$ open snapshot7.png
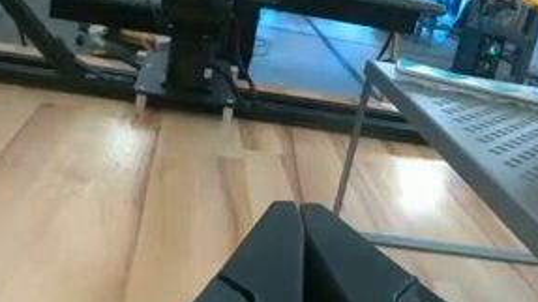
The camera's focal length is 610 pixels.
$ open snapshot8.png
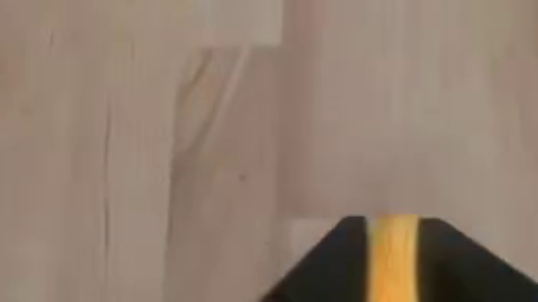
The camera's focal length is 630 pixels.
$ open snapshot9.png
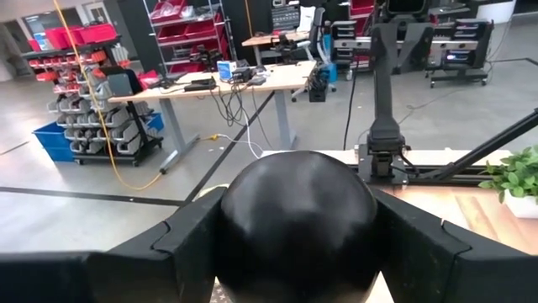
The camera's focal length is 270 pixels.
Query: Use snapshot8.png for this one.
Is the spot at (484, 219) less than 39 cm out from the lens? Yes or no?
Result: yes
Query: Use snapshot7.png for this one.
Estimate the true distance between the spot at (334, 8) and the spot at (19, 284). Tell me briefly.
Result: The distance is about 85.8 cm.
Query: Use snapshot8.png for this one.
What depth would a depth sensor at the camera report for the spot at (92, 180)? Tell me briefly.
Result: It's roughly 28.5 cm from the lens.
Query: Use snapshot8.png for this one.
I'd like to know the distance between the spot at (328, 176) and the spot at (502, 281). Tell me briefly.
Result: I get 19.4 cm.
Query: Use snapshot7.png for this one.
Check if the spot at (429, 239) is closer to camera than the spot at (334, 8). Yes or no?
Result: yes
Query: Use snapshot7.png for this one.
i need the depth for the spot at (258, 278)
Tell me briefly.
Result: Around 7.5 cm.
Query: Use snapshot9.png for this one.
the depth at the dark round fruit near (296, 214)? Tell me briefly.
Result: The dark round fruit near (296, 214) sits about 7.2 cm away.
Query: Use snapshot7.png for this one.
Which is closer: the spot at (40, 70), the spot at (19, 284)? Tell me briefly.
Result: The spot at (19, 284) is in front.
